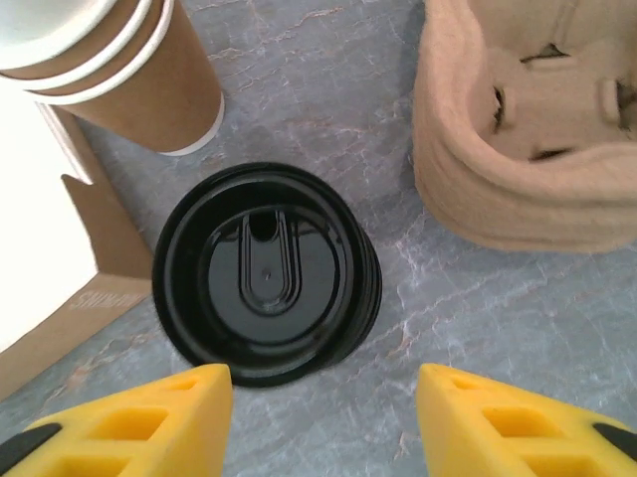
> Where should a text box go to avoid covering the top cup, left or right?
right
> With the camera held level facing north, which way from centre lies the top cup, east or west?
west
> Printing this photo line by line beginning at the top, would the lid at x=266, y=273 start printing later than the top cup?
yes
